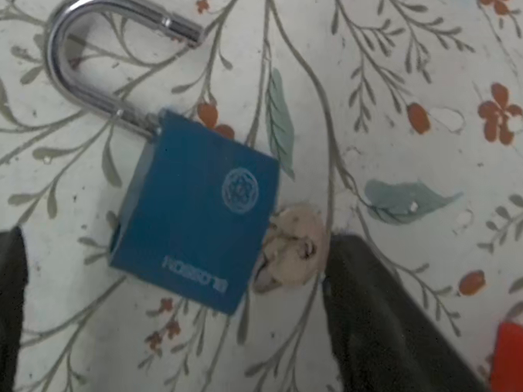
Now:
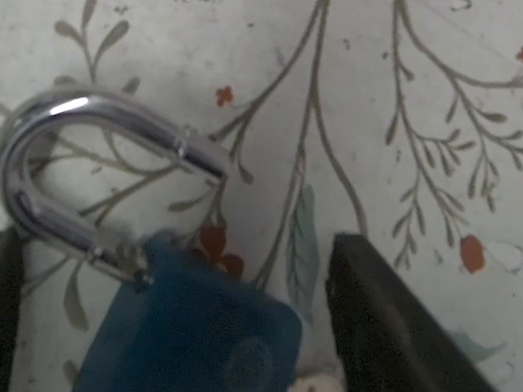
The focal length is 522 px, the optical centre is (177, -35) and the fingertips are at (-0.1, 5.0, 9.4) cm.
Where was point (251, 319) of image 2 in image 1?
[238, 154]
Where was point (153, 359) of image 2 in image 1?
[166, 185]
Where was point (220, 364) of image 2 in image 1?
[217, 186]
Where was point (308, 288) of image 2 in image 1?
[287, 149]
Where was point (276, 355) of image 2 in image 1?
[260, 180]
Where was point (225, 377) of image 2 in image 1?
[221, 196]
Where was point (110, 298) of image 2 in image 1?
[136, 159]
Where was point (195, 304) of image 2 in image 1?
[193, 144]
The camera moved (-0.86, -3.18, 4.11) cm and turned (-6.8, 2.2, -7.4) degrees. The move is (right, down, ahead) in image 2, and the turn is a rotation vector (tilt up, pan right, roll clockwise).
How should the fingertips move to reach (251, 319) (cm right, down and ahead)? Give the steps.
In image 1: (238, 154)
Lens distortion: small
Corrected for the turn = (238, 154) rotated by (6.8, -2.2, 7.4) degrees = (196, 91)
Shift in y = 91 - 319 = -228 px
Pixels from centre = 91 - (-35) = 126 px
Depth = (focal length · move down - pixels from centre · move ahead) / shift = (522 · (-3.18) - 126 · 4.11) / (-228) = (-1659.96 - 517.86) / (-228) = -2177.82 / (-228) = 9.6 cm
Right of the camera ≈ 1.4 cm
Down from the camera ≈ 6.1 cm
From the fingertips = (right, down, depth) - fingertips = (1.4, 6.1, 9.6) - (-0.1, 5.0, 9.4) = (1.5, 1.1, 0.2) cm
Between the fingers? yes
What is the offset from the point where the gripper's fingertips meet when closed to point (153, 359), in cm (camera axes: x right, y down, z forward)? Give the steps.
In image 1: (166, 185)
Lens distortion: small
Corrected for the turn = (166, 185) rotated by (6.8, -2.2, 7.4) degrees = (124, 111)
Shift in y = 111 - 359 = -248 px
Pixels from centre = 111 - (-35) = 146 px
Depth = (focal length · move down - pixels from centre · move ahead) / shift = (522 · (-3.18) - 146 · 4.11) / (-248) = (-1659.96 - 600.06) / (-248) = -2260.02 / (-248) = 9.1 cm
Right of the camera ≈ -0.4 cm
Down from the camera ≈ 6.5 cm
From the fingertips = (right, down, depth) - fingertips = (-0.4, 6.5, 9.1) - (-0.1, 5.0, 9.4) = (-0.3, 1.5, -0.3) cm
Between the fingers? maybe
